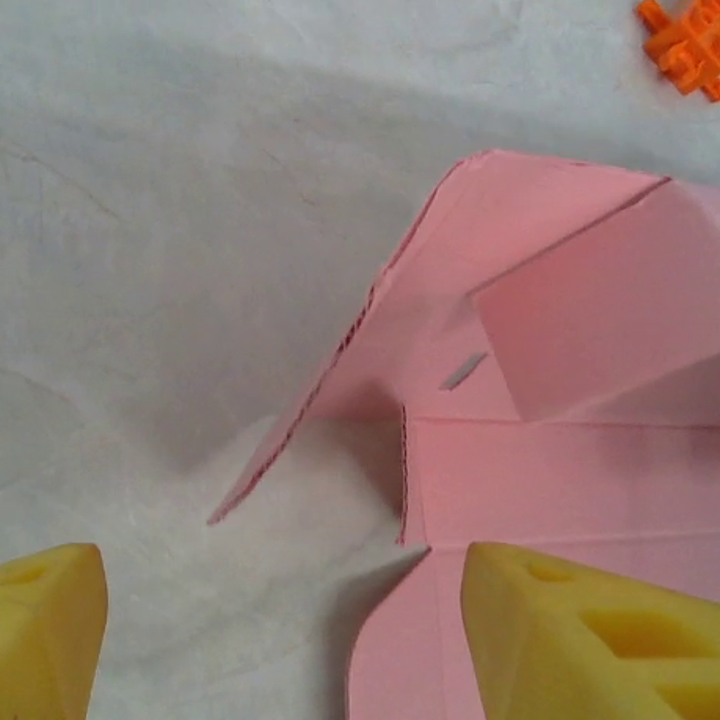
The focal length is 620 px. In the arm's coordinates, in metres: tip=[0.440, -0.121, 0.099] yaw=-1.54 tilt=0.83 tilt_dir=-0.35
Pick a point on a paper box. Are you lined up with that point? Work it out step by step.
Paper box: at (601, 469)
Where the gripper would land if lowered vertically: (172, 560)
Error right in the picture: about 0.153 m
Error up in the picture: about 0.026 m
Picture right, in the arm's axes = (cos(yaw), sin(yaw)) = (cos(-1.54), sin(-1.54)) = (0.031, -1.000)
Picture up, in the arm's axes = (-sin(yaw), cos(yaw)) = (1.000, 0.031)
Move = error right * picture right + error up * picture up = 0.153 * (0.031, -1.000) + 0.026 * (1.000, 0.031) = (0.031, -0.152) m
Goal = tip + move = (0.440, -0.121) + (0.031, -0.152) = (0.471, -0.273) m
Distance to move = sqrt(0.031^2 + (-0.152)^2) = 0.155 m
Lined up (within 0.02 m)? 0.155 >= 0.02, so no
